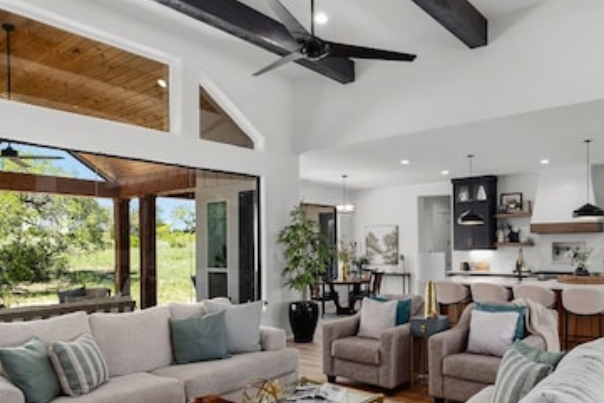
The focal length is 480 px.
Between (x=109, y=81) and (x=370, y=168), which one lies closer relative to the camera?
(x=109, y=81)

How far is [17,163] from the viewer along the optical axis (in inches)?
182

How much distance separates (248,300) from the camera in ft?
21.0

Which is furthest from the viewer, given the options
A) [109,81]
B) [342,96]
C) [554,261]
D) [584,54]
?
[554,261]

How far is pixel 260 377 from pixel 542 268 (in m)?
6.52

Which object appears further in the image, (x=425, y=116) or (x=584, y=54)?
(x=425, y=116)

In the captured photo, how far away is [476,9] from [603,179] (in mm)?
4899

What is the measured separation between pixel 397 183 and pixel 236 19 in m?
6.49

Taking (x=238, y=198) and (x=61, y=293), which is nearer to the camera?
(x=61, y=293)

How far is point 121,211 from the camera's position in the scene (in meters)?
5.31

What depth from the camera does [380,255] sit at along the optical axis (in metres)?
11.2

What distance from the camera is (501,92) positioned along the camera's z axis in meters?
4.80

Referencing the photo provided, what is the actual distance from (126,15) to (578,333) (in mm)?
5840

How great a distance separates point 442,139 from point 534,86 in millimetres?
1503

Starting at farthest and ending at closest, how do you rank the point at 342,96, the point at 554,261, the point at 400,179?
the point at 400,179 > the point at 554,261 > the point at 342,96

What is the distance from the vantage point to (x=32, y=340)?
10.4 feet

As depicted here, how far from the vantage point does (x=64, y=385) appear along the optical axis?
3.03 meters

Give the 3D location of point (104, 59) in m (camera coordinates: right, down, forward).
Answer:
(-1.90, -1.37, 5.24)

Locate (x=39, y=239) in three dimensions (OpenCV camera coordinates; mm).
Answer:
(-2344, 378, 4736)

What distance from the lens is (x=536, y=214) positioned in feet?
26.9

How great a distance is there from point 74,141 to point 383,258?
7.66 meters

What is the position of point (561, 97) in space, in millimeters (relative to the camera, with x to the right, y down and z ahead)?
(2444, -968, 4361)

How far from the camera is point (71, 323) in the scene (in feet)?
11.5
